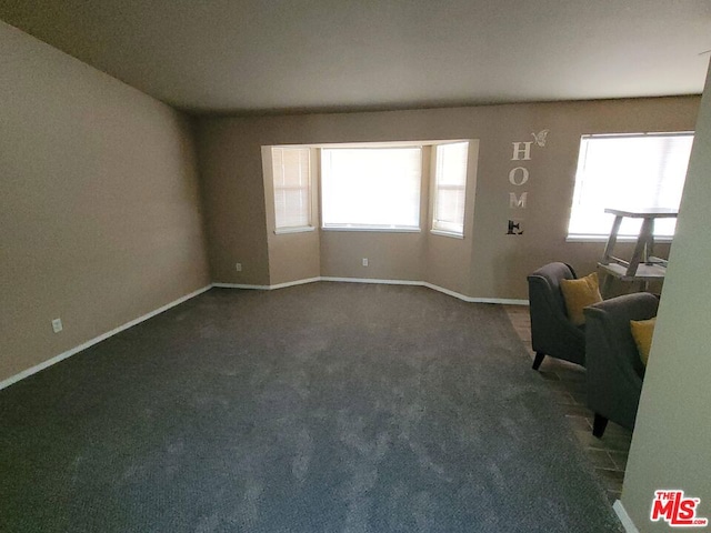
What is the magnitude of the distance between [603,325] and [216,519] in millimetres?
2188

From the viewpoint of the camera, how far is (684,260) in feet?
3.89

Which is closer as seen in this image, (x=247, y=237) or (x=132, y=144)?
(x=132, y=144)

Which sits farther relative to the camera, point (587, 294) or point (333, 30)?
point (587, 294)

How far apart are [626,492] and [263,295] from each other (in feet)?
13.5

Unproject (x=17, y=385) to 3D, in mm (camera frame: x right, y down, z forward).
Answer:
(-2560, 904, 2480)

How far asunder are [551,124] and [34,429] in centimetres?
532

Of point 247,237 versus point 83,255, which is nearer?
point 83,255

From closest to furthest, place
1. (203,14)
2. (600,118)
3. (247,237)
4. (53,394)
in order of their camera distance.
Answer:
(203,14)
(53,394)
(600,118)
(247,237)

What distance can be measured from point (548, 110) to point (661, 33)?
5.53 feet

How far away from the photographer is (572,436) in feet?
6.51

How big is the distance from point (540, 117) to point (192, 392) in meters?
4.48

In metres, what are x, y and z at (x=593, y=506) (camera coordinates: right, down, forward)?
(1.12, 1.13, 1.54)

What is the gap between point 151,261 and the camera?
3.88 metres

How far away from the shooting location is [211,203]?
480 centimetres

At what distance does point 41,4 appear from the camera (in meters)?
1.97

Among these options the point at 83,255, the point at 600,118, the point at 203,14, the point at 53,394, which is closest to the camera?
the point at 203,14

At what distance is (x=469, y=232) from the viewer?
4.24 metres

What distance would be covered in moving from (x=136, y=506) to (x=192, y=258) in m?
3.56

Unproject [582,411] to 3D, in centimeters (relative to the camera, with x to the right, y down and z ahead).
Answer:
(153, 98, 221)

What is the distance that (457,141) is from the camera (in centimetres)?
425

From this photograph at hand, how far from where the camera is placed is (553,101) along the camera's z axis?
12.2ft

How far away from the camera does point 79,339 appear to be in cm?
304
